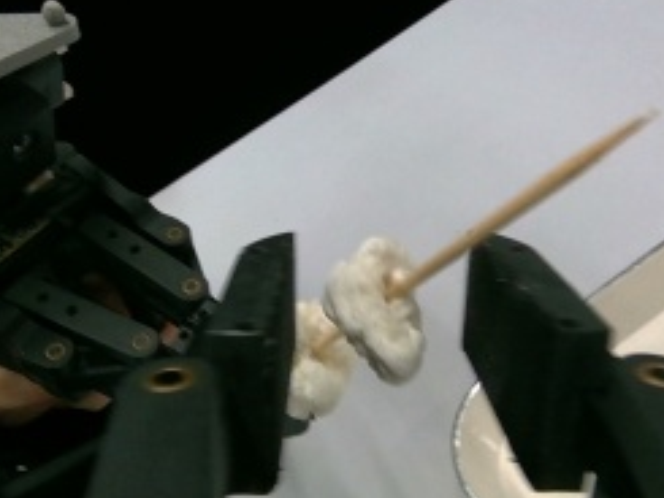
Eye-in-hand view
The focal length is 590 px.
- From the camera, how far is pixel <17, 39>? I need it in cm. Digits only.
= 15.5
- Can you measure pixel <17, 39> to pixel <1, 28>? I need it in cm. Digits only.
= 0.6
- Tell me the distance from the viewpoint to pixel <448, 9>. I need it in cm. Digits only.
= 47.3
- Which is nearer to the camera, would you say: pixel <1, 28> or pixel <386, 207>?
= pixel <1, 28>
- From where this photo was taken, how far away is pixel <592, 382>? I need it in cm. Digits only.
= 7.0
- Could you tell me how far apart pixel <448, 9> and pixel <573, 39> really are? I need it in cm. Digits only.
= 15.7
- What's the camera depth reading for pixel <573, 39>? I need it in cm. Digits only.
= 34.1
